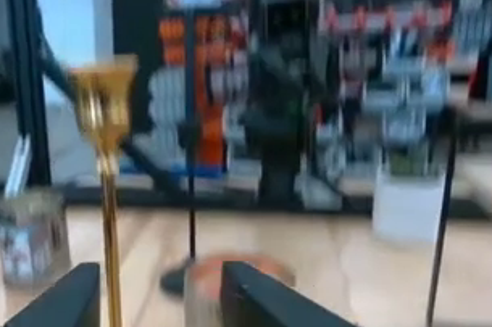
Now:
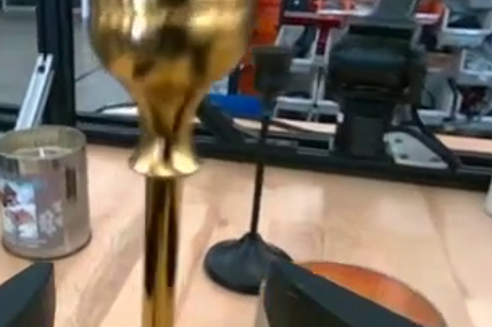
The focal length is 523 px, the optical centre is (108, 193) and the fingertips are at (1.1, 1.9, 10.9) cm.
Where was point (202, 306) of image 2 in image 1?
[159, 312]
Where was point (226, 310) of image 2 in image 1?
[177, 312]
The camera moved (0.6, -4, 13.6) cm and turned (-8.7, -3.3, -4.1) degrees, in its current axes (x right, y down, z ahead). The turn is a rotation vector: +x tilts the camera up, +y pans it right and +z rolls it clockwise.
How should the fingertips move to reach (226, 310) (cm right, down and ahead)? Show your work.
Same point in image 1: (177, 312)
Lens distortion: small
Without the rotation = (177, 312) rotated by (8.7, 3.3, 4.1) degrees = (200, 237)
Disparity in y = 237 - 310 = -73 px
Pixels from centre = 237 - 193 = 44 px
Depth = (focal length · move down - pixels from centre · move ahead) / disparity = (523 · (-4) - 44 · 13.6) / (-73) = (-2092 - 598.4) / (-73) = -2690.4 / (-73) = 36.9 cm
Right of the camera = (x - centre x) · depth / focal length = (226 - 108) · 36.9 / 523 = 8.3 cm
Down from the camera = (y - centre y) · depth / focal length = (310 - 193) · 36.9 / 523 = 8.3 cm
Offset = (right, down, depth) - fingertips = (8.3, 8.3, 36.9) - (1.1, 1.9, 10.9) = (7.2, 6.4, 26.0) cm
Is that point where the fingertips would close? no
